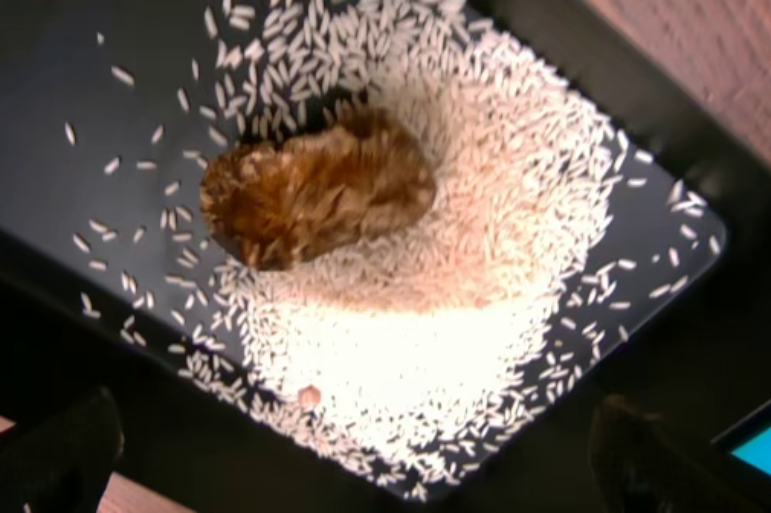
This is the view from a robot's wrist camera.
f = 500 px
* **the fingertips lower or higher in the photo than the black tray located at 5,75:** lower
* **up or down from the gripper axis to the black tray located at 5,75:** up
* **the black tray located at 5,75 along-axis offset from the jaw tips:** 8.4 cm
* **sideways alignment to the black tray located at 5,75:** left by 10.6 cm
